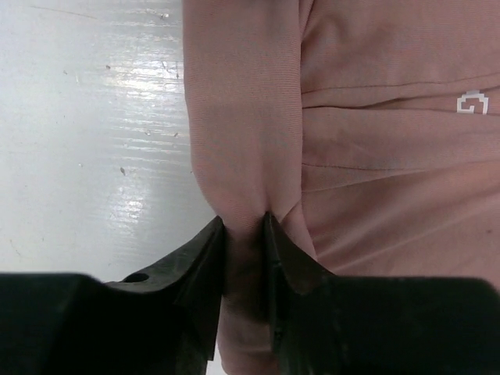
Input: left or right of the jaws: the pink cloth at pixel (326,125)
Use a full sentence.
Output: To center on the pink cloth, the arm must translate right.
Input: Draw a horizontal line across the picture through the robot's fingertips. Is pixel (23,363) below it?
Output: Yes.
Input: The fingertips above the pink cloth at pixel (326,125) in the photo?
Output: No.
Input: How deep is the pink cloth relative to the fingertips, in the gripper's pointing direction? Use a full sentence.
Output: Projected onto the approach axis, the distance from the fingertips to the pink cloth comes to 30 millimetres.
